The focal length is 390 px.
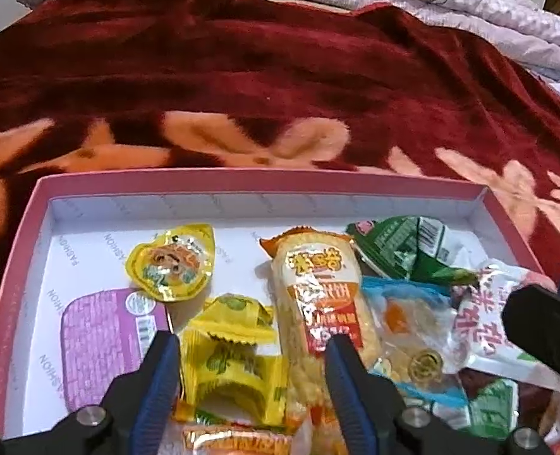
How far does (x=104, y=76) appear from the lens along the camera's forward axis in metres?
0.31

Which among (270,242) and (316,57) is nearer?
(270,242)

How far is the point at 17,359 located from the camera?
0.421 ft

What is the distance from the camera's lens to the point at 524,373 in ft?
0.47

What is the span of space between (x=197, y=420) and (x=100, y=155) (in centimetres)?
18.0

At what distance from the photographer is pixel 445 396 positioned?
0.14 metres

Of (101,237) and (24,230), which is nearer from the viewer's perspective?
(24,230)

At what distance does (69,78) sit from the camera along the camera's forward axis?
306 millimetres

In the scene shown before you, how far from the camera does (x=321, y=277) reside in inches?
6.79

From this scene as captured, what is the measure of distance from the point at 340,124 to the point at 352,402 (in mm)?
257

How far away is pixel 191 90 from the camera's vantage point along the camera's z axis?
315mm

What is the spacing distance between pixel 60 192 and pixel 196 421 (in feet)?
0.44

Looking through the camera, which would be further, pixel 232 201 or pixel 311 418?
pixel 232 201

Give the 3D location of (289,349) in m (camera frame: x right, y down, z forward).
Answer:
(0.004, 0.052, 0.159)

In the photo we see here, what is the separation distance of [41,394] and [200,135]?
20.1 cm

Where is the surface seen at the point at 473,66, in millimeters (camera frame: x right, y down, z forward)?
(345, -286, 582)

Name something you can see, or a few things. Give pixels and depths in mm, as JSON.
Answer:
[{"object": "purple pack", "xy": [107, 348], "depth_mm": 135}, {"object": "yellow jelly cup", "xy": [171, 268], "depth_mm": 165}, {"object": "dark red flowered blanket", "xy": [265, 76], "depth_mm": 379}, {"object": "pink shallow box", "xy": [12, 290], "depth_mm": 134}, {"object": "green pack", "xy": [404, 246], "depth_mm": 182}, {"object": "long orange cracker pack", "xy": [320, 309], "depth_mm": 162}]

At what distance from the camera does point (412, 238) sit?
0.18 meters
